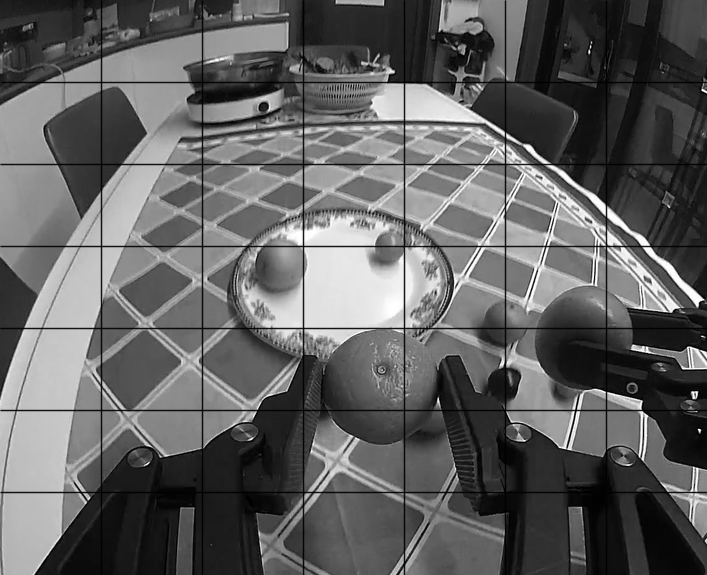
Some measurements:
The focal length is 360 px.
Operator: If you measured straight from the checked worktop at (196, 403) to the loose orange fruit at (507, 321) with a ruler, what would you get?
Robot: The straight-line distance between the checked worktop at (196, 403) and the loose orange fruit at (507, 321) is 26.3 cm.
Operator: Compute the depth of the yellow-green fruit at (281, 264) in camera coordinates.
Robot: The yellow-green fruit at (281, 264) lies at roughly 32.1 cm from the camera.
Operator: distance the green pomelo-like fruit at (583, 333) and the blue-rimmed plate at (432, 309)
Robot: From the green pomelo-like fruit at (583, 333) to the blue-rimmed plate at (432, 309) it is 19.0 cm.
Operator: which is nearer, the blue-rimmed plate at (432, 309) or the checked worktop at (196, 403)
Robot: Of the blue-rimmed plate at (432, 309) and the checked worktop at (196, 403), nearest the camera position is the checked worktop.
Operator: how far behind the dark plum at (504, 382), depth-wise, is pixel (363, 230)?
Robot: In this image, pixel (363, 230) is behind the dark plum at (504, 382) by roughly 16.5 cm.
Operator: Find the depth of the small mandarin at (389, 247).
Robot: The camera sees the small mandarin at (389, 247) at a depth of 36.6 cm.
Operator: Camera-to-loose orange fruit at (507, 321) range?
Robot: The estimated depth of the loose orange fruit at (507, 321) from the camera is 28.7 cm.
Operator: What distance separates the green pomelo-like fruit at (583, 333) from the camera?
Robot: The range from the camera to the green pomelo-like fruit at (583, 333) is 13.0 cm.
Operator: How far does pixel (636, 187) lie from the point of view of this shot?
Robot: Pixel (636, 187) sits 115.2 cm from the camera.
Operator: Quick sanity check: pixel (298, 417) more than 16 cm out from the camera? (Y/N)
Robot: N
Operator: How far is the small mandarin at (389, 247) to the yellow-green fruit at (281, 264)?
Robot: The estimated distance from the yellow-green fruit at (281, 264) to the small mandarin at (389, 247) is 11.3 cm.
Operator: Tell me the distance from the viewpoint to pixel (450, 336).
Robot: Along the camera's viewing axis, pixel (450, 336) is 31.1 cm out.
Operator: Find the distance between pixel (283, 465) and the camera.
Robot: The image puts pixel (283, 465) at a depth of 7.4 cm.
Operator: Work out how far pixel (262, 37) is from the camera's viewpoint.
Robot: The distance from the camera to pixel (262, 37) comes out to 153.0 cm.
